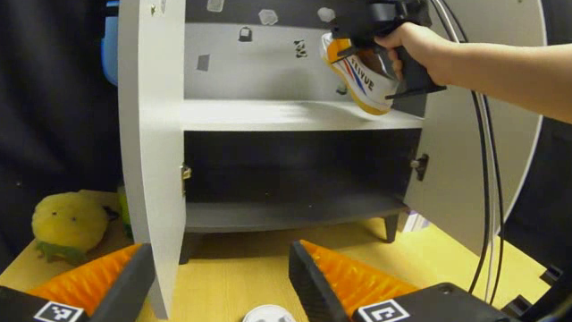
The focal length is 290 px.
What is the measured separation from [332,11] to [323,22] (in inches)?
1.79

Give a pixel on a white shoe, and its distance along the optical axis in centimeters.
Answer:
(363, 81), 43.6 centimeters

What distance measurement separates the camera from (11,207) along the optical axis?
0.624 m

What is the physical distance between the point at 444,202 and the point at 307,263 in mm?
431

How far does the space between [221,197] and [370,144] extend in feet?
1.320

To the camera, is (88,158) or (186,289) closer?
(186,289)

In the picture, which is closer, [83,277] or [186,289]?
[83,277]

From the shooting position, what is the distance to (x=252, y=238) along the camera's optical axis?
1.998 ft

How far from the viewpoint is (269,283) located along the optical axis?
47.9 cm

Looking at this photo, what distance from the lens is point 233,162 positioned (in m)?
0.706

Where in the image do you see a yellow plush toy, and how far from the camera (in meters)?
[68,224], 0.421 meters

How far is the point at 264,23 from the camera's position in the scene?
23.81 inches

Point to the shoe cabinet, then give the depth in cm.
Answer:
[294, 114], 48.7 cm

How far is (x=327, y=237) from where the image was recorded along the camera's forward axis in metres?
0.630

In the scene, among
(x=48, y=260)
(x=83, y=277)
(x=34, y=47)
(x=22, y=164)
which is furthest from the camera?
(x=22, y=164)

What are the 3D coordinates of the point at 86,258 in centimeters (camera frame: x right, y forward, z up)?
(-36.9, 43.6, -24.5)

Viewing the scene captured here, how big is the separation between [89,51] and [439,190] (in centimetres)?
90.8

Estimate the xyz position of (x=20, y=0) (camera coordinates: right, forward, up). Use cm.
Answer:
(-76.1, 42.5, 50.7)

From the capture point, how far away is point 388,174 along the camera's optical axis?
64.1 cm

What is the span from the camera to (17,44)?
1.576 ft
